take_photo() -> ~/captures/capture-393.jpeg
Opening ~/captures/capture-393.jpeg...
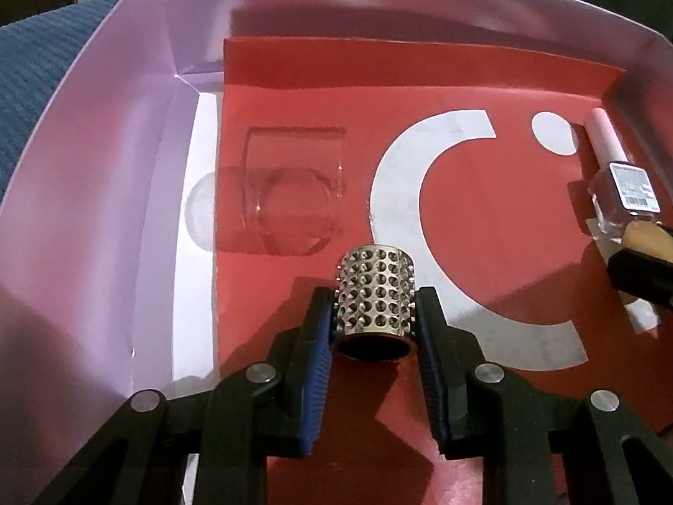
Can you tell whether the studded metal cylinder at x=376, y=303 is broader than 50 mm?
nope
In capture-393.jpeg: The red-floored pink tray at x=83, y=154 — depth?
around 92 mm
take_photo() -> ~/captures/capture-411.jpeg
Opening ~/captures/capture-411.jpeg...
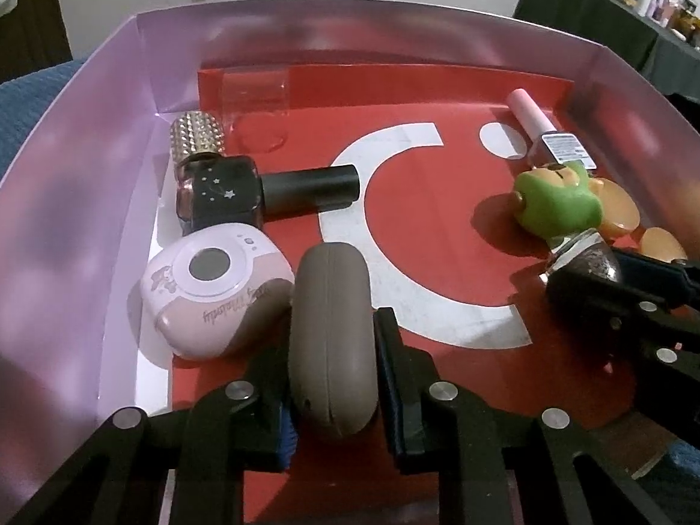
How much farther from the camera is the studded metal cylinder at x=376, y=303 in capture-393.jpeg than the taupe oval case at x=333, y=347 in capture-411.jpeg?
24 mm
